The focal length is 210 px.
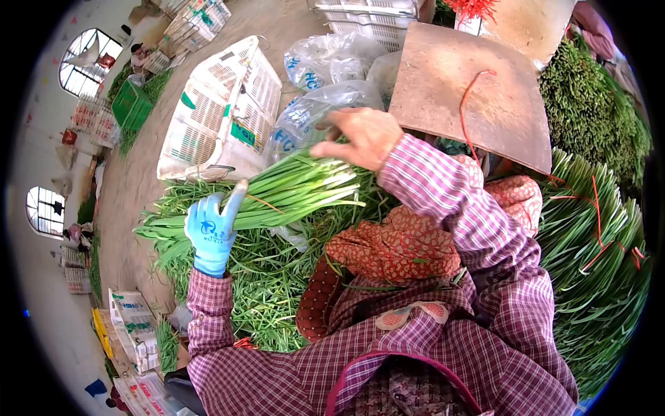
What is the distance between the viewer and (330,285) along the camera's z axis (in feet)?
1.611

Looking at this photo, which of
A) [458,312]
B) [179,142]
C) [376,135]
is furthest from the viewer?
[179,142]

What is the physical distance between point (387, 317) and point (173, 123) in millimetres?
1122

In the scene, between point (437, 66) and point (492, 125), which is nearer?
point (492, 125)

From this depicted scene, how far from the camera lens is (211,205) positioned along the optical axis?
279 millimetres

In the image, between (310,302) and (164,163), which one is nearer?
(310,302)

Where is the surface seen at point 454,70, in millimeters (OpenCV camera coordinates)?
(299, -332, 392)

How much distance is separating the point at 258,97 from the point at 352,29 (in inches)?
20.65

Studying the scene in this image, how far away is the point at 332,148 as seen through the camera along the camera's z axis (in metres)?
0.261

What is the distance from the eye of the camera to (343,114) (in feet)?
0.829

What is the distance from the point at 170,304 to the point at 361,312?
4.656ft

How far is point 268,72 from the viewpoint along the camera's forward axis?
82.4 centimetres

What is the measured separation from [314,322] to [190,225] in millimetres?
327

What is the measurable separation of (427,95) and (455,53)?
0.661ft

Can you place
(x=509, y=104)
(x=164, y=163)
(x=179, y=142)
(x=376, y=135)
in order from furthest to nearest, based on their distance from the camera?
1. (x=179, y=142)
2. (x=164, y=163)
3. (x=509, y=104)
4. (x=376, y=135)

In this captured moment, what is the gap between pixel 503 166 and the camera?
2.116 feet

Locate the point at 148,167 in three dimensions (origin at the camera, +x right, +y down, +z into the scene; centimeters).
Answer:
(-165.8, -32.2, 132.9)

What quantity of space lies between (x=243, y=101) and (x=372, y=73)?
0.495m

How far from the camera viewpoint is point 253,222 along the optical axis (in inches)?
12.05

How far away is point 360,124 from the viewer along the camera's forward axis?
235 millimetres

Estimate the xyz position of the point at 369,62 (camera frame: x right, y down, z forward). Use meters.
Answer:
(0.161, -0.655, 0.822)

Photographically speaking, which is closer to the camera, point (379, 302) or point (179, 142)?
point (379, 302)

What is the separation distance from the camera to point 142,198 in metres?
1.386
